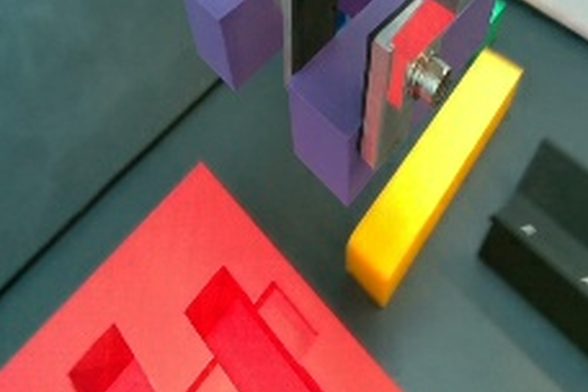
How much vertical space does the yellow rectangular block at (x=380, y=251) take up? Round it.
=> roughly 0.04 m
